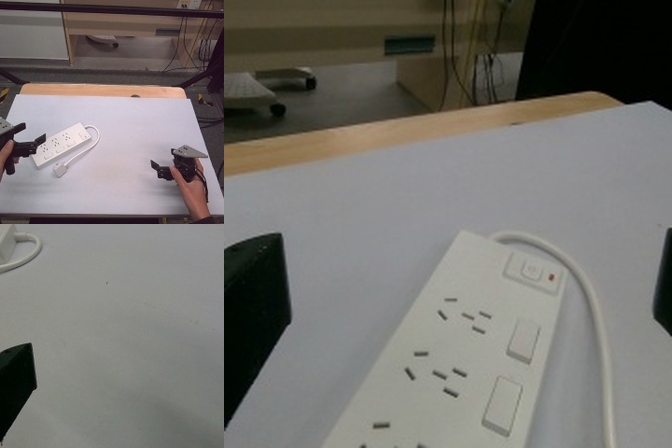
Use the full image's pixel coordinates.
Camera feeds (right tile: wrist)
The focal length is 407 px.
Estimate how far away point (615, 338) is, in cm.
27.9
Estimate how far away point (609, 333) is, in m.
0.282
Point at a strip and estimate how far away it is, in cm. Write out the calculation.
Pixel: (454, 364)
Opposite edges: (398, 328), (532, 416)
Span in pixels = sqrt((532 - 398)**2 + (416 - 328)**2) = 160 px
True span ~ 8.5 cm
Depth = focal length * true span / span in pixels = 407 * 8.5 / 160 = 21.6 cm
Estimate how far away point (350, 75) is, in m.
2.162
